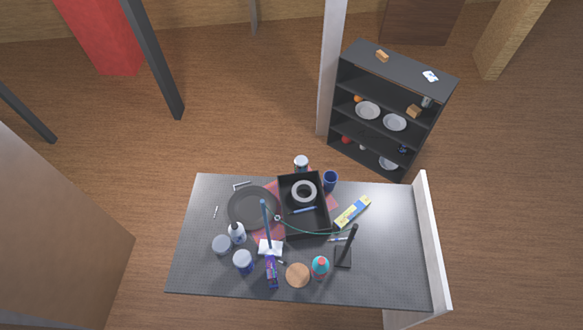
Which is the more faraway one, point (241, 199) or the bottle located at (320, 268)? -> Point (241, 199) lies farther out.
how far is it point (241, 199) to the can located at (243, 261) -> roughly 0.35 meters
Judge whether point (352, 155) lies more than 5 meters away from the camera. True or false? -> false
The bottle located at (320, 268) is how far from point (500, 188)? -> About 1.97 meters apart.
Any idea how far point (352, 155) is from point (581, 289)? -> 1.72 meters or so.
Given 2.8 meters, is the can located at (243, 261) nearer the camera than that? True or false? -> true
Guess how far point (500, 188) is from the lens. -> I'd estimate 2.42 meters.
